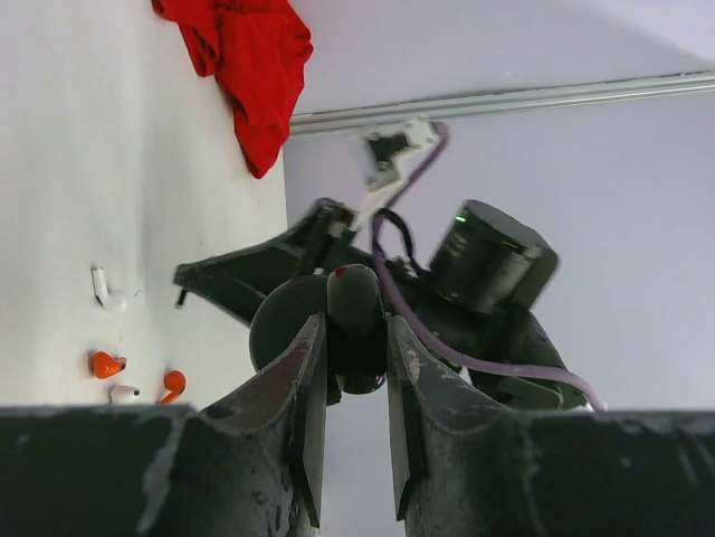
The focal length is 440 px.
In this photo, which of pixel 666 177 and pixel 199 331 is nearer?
pixel 199 331

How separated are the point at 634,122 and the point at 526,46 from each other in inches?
11.69

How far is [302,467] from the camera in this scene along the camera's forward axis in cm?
7.7

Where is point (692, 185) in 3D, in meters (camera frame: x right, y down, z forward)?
(0.637, -0.160, 0.837)

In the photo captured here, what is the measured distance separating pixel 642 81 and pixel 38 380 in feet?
3.40

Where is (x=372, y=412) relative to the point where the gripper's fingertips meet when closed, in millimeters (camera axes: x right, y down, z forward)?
(18, 261, 695)

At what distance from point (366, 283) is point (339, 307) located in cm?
1.3

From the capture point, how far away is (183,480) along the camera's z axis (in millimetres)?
34

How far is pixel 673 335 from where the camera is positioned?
2.678ft

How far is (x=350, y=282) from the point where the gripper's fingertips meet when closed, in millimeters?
15

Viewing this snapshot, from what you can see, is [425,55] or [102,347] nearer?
[102,347]

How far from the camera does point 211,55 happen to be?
47.2 centimetres

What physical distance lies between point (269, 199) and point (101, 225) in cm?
44.5

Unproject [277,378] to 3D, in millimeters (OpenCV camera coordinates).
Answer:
(-18, 24, 92)

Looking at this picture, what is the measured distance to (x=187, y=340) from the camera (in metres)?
0.38

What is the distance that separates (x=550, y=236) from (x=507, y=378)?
0.64 m

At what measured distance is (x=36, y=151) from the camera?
0.23 meters

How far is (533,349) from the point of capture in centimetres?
29.8

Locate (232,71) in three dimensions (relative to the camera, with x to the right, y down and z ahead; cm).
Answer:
(-15.2, -22.7, 50.1)

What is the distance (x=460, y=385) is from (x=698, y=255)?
0.96 metres

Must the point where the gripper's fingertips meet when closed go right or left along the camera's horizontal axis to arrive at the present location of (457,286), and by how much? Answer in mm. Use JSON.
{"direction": "right", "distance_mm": 61}

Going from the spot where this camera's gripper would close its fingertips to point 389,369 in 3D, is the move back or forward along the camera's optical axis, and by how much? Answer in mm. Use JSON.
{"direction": "back", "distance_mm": 23}

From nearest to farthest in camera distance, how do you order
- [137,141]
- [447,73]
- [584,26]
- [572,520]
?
[572,520] → [137,141] → [584,26] → [447,73]

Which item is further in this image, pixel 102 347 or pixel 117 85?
pixel 117 85

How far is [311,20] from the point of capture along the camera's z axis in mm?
623

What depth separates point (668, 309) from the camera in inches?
32.30

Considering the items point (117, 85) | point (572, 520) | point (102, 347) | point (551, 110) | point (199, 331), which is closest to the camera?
point (572, 520)
